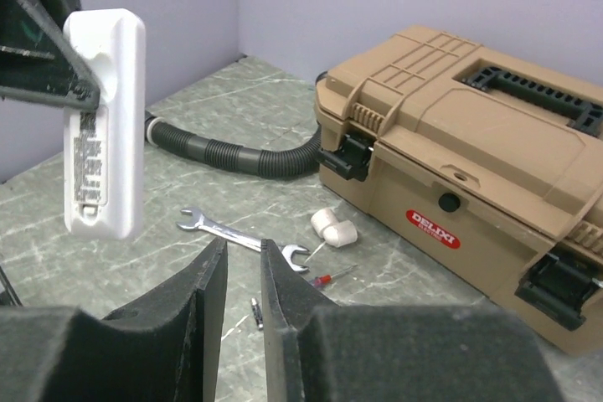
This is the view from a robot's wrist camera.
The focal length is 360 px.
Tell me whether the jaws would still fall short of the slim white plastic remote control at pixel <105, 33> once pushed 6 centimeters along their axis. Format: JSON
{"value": true}
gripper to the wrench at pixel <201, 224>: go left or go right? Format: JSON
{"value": "left"}
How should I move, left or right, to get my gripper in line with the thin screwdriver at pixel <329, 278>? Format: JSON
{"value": "right"}
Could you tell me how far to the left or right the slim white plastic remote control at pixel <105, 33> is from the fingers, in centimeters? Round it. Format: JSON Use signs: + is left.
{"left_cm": 8}
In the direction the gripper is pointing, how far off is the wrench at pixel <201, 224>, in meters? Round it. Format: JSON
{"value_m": 0.26}
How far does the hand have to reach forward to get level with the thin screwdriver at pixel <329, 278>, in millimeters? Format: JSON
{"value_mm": 162}
